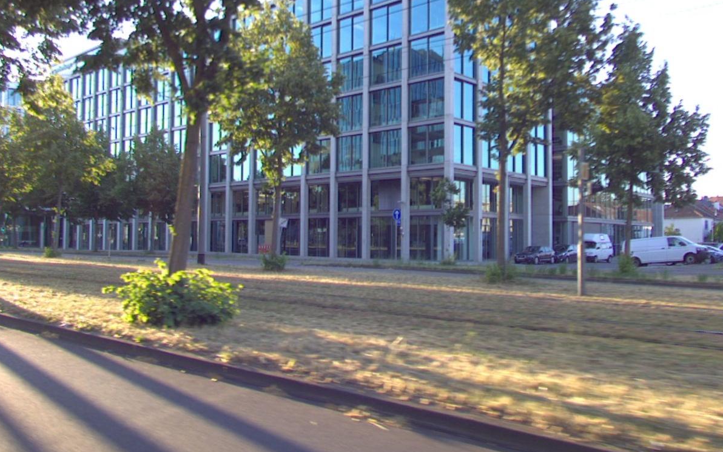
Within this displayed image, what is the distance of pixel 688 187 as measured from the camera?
2573cm

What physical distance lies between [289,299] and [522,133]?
902 centimetres

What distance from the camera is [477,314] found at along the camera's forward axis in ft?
32.6

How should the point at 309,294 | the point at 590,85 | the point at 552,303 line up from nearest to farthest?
the point at 552,303, the point at 309,294, the point at 590,85

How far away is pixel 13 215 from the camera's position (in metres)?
71.7

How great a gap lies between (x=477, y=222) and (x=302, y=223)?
16.5m

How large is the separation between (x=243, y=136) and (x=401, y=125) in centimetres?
2667

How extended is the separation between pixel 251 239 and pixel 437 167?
22.6 m

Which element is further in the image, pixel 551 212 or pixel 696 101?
pixel 551 212

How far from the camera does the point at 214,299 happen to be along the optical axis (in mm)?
9256

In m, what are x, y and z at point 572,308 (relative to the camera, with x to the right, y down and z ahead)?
(3.79, 1.44, 10.97)

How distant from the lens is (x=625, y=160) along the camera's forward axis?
2545 centimetres

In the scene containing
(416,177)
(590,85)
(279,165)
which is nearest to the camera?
(590,85)

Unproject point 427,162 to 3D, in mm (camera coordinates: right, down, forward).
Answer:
(5170, -4886, 47687)

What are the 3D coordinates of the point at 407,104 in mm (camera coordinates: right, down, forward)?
(3747, -9547, 48941)

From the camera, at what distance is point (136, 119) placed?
75.6m

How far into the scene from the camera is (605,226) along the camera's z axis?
66557 millimetres

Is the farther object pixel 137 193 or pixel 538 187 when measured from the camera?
pixel 538 187

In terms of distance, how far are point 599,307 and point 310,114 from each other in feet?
43.2

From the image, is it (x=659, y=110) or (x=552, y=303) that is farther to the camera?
(x=659, y=110)

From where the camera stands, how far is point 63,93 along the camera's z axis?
607 inches

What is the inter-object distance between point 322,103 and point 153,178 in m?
34.7

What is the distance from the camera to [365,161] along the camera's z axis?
5130 cm
